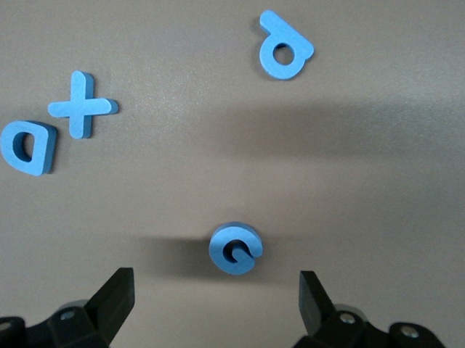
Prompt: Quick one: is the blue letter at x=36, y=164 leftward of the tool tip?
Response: yes

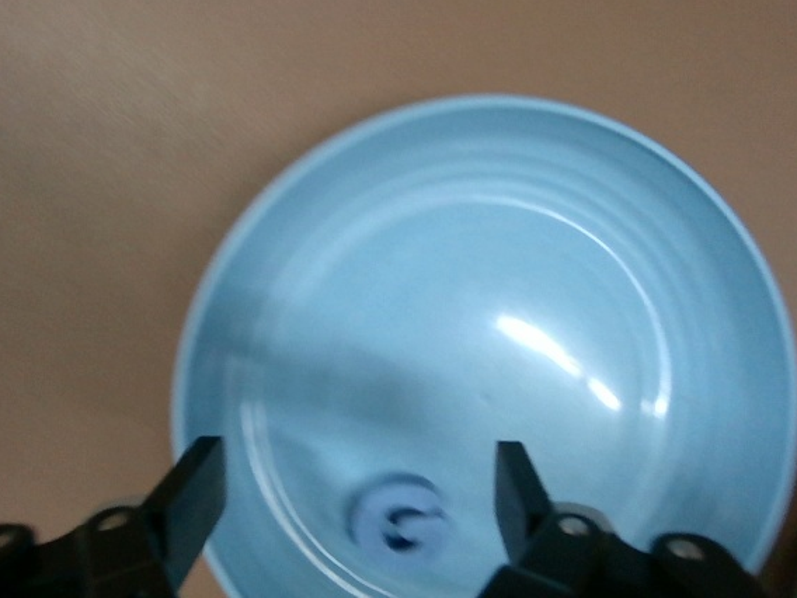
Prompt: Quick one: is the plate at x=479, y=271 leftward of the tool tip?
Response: no

